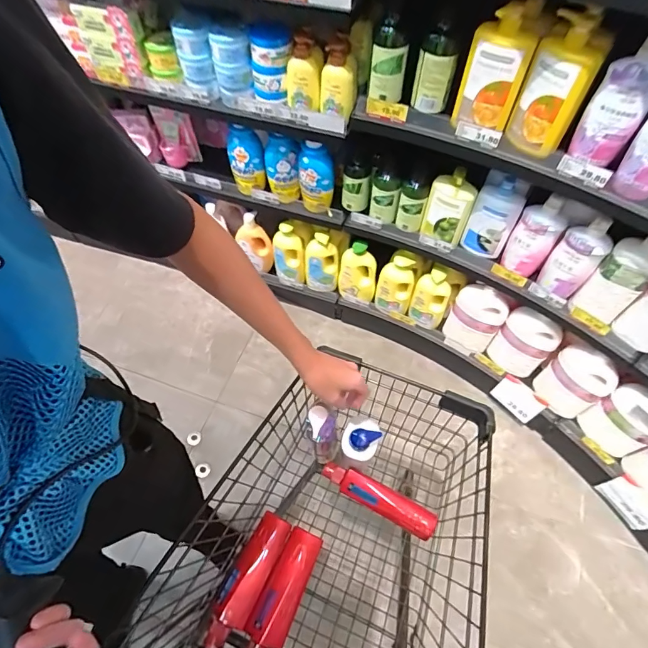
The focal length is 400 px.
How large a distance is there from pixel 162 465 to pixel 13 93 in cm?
55.9

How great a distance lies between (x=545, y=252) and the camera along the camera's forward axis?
0.988 m

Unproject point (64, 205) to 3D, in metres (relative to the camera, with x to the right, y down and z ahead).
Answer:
(-0.173, -0.078, 0.271)

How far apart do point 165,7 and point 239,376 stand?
1089 mm

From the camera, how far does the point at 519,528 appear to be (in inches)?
46.47

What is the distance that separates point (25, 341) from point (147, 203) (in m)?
0.116

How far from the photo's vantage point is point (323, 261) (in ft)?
4.524

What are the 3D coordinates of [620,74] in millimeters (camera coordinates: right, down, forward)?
(502, -420, 692)

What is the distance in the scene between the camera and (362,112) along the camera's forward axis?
93.2 centimetres

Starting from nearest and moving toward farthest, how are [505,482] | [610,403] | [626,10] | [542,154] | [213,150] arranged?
[626,10]
[542,154]
[610,403]
[505,482]
[213,150]

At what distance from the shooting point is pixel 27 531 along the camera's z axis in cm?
35.0

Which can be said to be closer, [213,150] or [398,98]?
[398,98]

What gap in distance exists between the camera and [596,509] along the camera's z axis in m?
1.211

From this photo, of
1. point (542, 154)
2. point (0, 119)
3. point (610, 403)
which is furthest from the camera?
point (610, 403)

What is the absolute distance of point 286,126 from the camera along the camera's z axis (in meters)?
1.018

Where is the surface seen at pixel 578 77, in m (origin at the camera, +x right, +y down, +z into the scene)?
(0.441, -0.425, 0.708)

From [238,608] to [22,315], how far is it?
70.9 cm

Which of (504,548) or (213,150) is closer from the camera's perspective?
(504,548)

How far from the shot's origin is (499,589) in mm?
1082

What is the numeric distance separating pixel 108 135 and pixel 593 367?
1189 mm

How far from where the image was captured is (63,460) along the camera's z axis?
1.278ft

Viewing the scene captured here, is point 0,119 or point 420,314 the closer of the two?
point 0,119

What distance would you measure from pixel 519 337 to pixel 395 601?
2.627 ft
